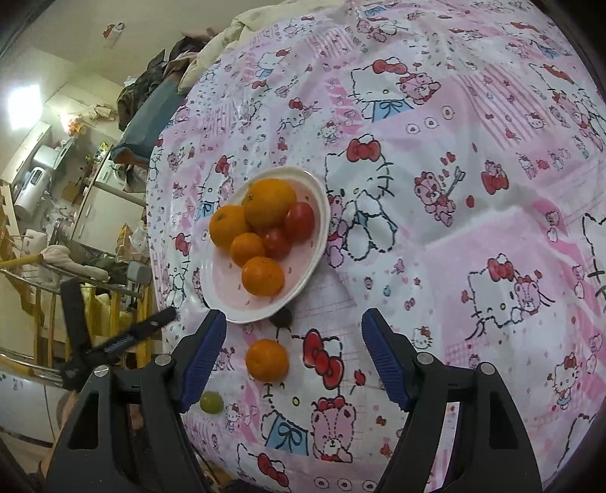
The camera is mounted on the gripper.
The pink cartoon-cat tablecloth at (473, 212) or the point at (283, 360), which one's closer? pink cartoon-cat tablecloth at (473, 212)
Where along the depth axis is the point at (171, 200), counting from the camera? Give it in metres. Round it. 0.44
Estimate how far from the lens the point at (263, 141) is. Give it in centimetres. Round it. 33
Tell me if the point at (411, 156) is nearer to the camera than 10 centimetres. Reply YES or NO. NO
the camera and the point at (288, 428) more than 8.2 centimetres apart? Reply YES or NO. YES
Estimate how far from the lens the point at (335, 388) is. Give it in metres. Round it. 0.17
